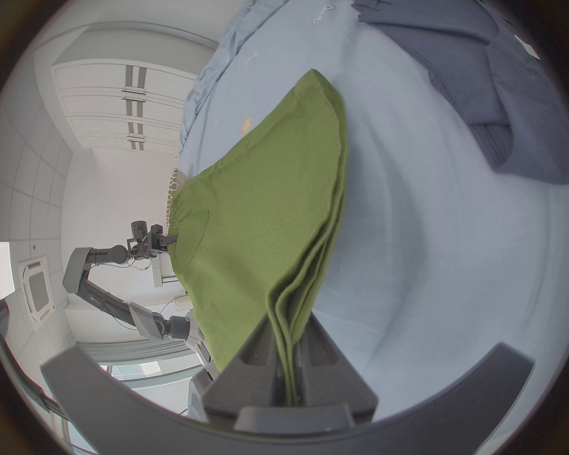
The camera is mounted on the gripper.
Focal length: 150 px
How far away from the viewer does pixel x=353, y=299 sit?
As far as I can tell, pixel x=353, y=299 is 106mm from the camera.

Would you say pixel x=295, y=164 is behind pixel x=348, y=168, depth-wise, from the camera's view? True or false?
true

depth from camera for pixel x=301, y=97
The distance from the camera to pixel x=301, y=97 comes out to 118mm.

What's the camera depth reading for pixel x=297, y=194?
The camera is separated from pixel x=297, y=194 by 130mm.

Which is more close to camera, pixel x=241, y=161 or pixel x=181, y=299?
Of pixel x=241, y=161 and pixel x=181, y=299, nearest the camera position is pixel x=241, y=161.

